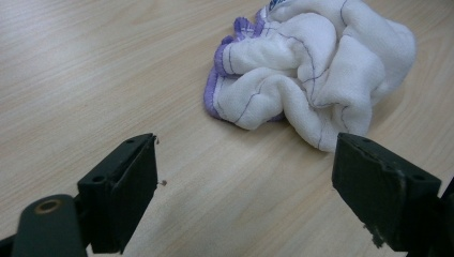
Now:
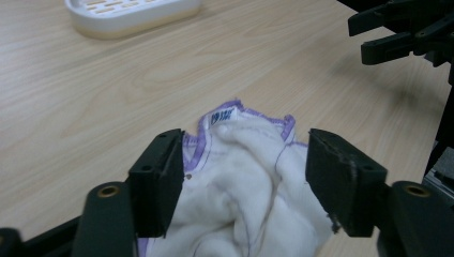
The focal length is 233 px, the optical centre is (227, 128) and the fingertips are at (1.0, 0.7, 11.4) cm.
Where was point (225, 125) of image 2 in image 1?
[283, 6]
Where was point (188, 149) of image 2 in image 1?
[247, 33]
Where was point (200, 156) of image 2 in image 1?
[260, 33]
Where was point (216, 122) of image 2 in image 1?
[275, 6]
